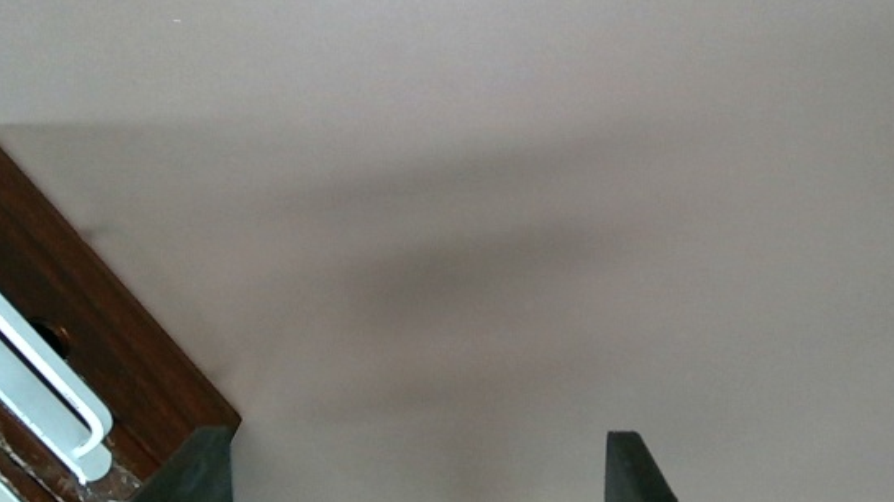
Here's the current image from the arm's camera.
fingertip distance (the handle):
15.8 inches
